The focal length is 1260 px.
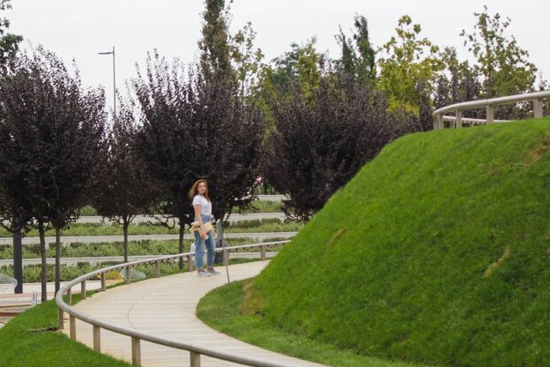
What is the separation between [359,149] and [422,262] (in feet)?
86.1

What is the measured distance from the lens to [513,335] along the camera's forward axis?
1455 cm

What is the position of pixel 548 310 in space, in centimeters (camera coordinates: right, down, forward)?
(312, 145, 1458)

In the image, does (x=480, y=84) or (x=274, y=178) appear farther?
(x=480, y=84)

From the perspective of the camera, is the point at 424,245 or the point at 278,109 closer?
the point at 424,245

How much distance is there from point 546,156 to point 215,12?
37.9 meters

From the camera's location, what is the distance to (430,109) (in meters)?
58.6

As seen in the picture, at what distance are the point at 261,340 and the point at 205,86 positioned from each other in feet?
77.1

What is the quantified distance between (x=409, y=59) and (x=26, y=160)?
116 feet

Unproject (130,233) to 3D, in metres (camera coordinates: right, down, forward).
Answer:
(-6.77, 2.33, 58.78)

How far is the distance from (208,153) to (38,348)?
2193cm

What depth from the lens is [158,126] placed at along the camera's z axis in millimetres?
39454

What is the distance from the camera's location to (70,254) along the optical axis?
175 ft

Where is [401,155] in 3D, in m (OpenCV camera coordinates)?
(2.28, -0.50, 23.01)

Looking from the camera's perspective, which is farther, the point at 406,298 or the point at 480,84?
the point at 480,84

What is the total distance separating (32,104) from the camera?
35.8m

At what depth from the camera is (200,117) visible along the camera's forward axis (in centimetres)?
3946

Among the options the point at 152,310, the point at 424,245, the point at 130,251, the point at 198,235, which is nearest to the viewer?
the point at 424,245

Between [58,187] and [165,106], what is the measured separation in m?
5.22

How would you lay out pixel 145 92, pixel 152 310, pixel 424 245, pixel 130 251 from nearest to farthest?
pixel 424 245 < pixel 152 310 < pixel 145 92 < pixel 130 251

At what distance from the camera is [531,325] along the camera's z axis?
14.5 metres

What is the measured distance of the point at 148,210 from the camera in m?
46.4

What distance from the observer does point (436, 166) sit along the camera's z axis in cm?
2047
